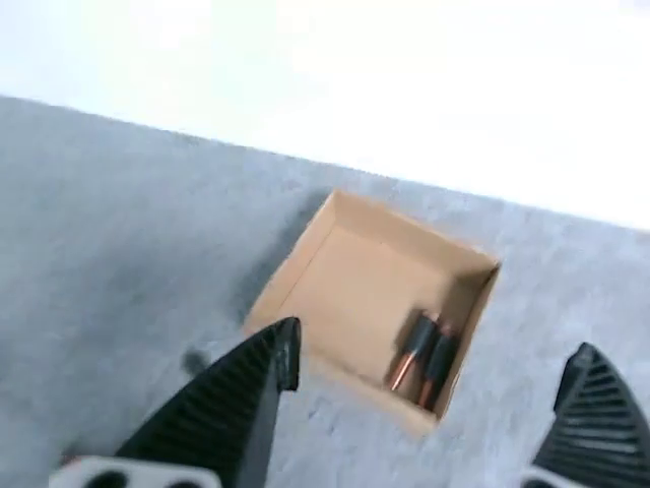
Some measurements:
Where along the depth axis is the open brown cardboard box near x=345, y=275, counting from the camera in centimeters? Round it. 41 cm
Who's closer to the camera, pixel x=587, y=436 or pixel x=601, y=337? Pixel x=587, y=436
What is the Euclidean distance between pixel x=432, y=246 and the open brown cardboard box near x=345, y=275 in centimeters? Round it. 8 cm
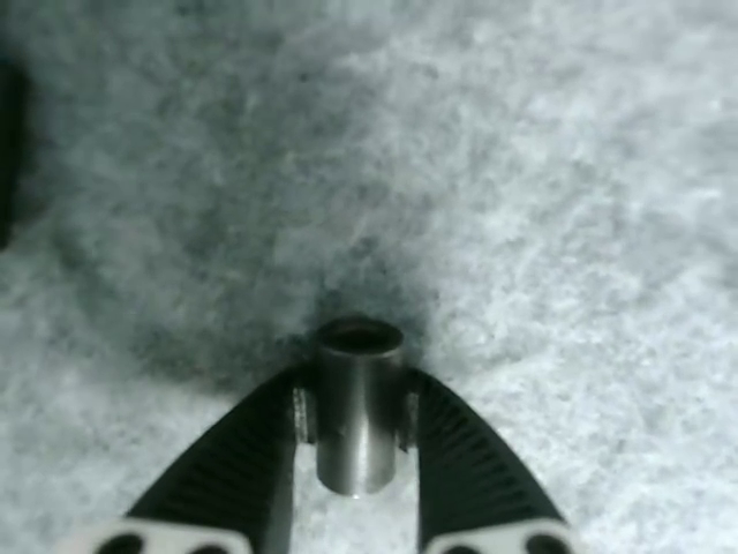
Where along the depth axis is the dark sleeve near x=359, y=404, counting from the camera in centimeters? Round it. 11 cm
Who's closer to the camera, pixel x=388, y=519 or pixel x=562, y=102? Pixel x=562, y=102
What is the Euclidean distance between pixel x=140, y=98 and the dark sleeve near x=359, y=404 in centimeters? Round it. 7 cm
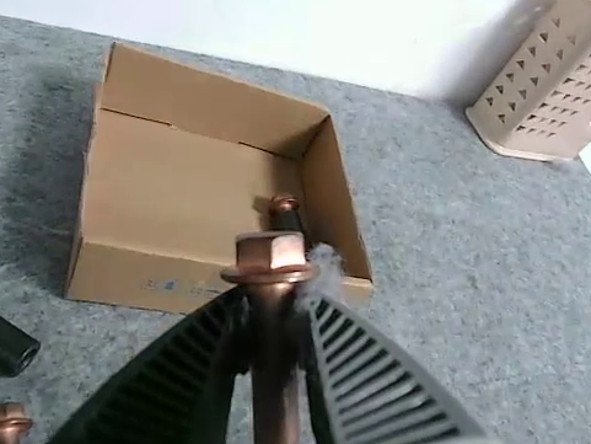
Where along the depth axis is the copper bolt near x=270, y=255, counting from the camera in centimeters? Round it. 12 cm
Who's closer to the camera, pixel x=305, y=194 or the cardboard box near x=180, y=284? The cardboard box near x=180, y=284
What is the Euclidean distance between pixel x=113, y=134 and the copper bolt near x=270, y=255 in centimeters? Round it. 27 cm
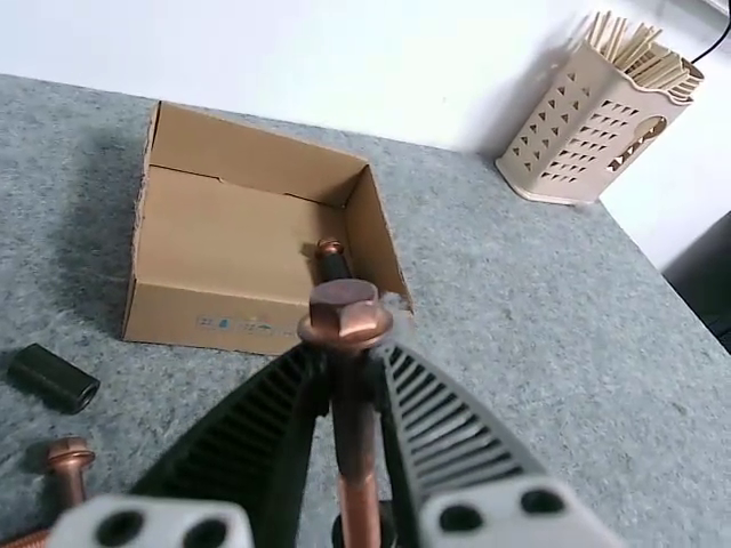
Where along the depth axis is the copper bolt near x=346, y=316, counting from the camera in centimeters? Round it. 11 cm
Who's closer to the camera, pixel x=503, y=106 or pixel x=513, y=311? Pixel x=513, y=311
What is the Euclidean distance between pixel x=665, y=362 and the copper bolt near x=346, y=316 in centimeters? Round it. 44 cm
